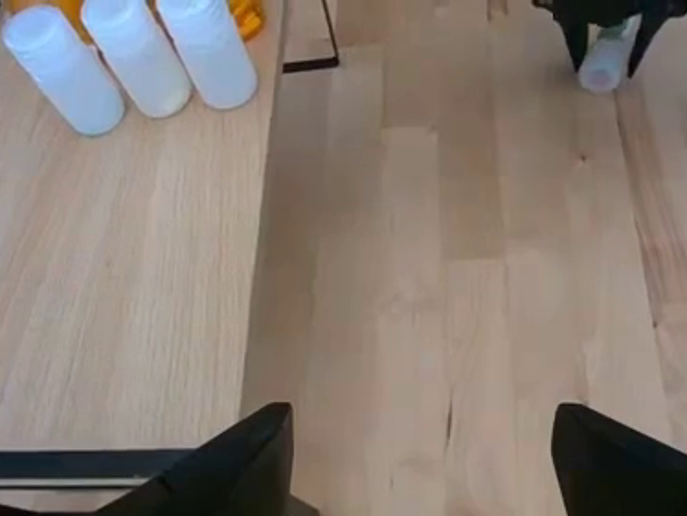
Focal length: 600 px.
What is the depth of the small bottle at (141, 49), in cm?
29.5
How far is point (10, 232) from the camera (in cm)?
31.2
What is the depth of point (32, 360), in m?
0.275
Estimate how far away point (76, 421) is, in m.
0.259
